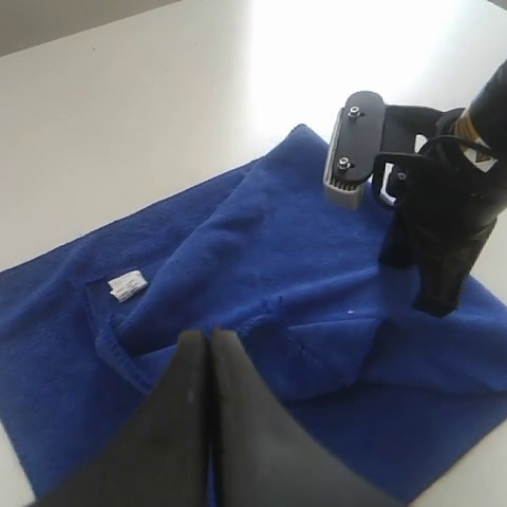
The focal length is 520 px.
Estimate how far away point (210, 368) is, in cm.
9.7
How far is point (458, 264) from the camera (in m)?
0.309
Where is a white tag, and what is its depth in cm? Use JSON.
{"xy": [126, 285], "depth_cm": 40.5}
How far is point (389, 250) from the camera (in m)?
0.388
